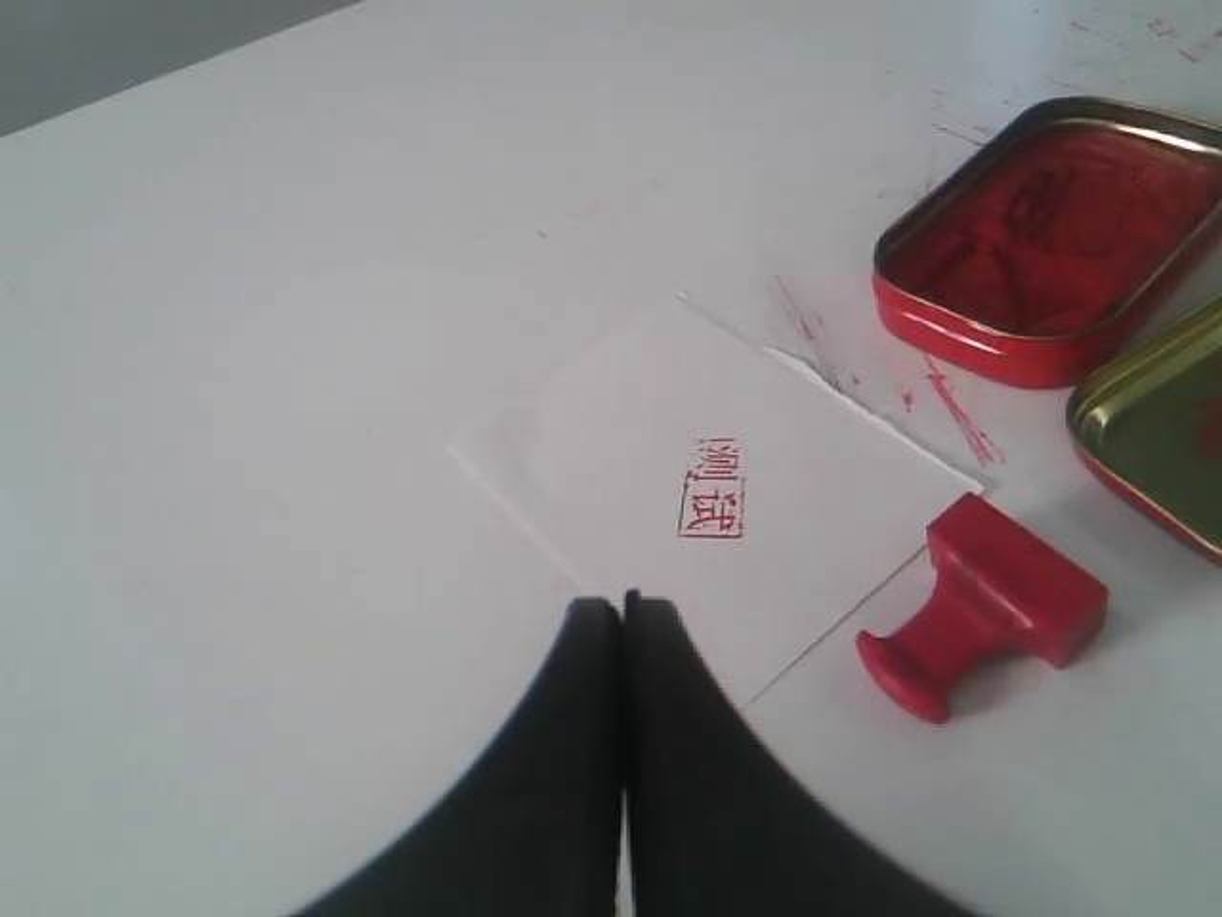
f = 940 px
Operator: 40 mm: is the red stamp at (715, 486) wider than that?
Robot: No.
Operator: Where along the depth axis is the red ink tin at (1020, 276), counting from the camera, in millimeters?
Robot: Looks like 316 mm.
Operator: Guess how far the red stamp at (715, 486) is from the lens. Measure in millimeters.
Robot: The red stamp at (715, 486) sits about 289 mm away.
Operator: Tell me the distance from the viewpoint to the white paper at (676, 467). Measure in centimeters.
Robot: The white paper at (676, 467) sits about 29.7 cm away.
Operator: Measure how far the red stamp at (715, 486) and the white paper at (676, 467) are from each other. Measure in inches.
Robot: Approximately 0.6 in.
